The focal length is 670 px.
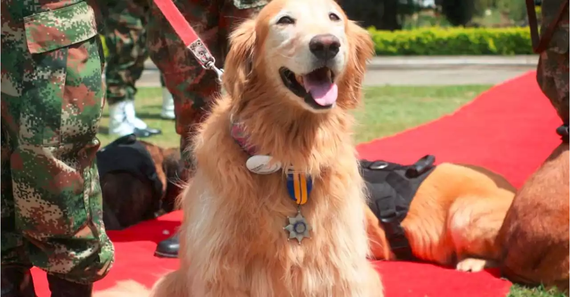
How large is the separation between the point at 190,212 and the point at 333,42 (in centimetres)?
98

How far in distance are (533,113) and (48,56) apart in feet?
21.8

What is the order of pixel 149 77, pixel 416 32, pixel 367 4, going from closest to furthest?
pixel 149 77 < pixel 416 32 < pixel 367 4

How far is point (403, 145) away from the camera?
268 inches

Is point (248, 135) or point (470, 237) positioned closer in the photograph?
point (248, 135)

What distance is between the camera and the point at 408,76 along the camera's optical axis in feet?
53.2

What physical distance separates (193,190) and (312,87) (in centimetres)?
71

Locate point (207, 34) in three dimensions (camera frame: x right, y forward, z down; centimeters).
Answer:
(-49, 418, -72)

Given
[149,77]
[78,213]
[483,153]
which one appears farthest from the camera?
[149,77]

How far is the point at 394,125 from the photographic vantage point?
8.73m

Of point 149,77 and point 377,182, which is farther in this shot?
point 149,77

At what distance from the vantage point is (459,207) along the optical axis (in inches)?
157

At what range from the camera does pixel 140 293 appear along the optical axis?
10.6 ft

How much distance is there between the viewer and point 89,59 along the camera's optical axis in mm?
2461

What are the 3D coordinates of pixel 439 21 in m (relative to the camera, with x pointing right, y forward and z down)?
(7.04, 30.28, -5.81)

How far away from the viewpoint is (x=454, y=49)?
74.7 ft

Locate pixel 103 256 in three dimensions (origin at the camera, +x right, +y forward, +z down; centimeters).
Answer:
(-74, 270, 44)

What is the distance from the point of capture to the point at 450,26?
29953 millimetres

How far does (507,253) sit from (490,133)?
374 cm

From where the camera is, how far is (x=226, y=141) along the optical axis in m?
2.83

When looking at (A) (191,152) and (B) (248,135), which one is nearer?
(B) (248,135)

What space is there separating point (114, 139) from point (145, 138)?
42 centimetres

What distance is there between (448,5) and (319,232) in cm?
2987
